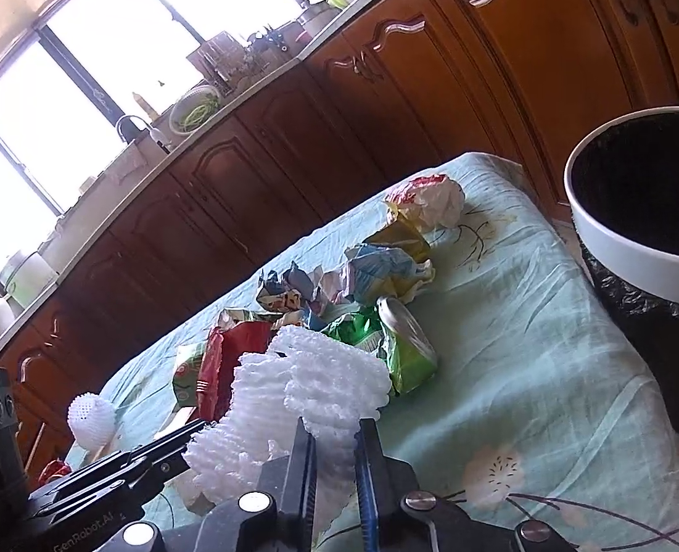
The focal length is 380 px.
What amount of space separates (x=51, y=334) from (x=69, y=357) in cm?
11.3

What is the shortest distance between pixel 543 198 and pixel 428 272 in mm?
805

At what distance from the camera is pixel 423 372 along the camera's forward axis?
0.669ft

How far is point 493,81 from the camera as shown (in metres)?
0.72

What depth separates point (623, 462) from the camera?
0.359 ft

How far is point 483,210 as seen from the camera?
0.31 meters

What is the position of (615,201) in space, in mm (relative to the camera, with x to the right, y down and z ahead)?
(224, -70, 247)

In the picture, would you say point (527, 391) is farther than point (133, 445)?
No

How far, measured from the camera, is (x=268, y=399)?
133mm

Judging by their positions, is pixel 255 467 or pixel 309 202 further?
pixel 309 202

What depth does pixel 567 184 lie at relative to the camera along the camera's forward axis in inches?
8.46

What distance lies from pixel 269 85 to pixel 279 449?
1.58 meters

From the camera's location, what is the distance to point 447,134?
1049 millimetres

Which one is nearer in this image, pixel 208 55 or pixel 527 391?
pixel 527 391

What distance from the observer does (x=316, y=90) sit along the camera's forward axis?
1.49 meters

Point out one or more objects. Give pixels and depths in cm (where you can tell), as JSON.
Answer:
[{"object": "teal floral tablecloth", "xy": [539, 401], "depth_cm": 15.4}, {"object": "white foam fruit net", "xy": [305, 395]}]

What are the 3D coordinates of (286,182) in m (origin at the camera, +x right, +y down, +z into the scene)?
(-0.221, -0.398, 1.573)

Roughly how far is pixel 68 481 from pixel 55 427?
1.01 meters
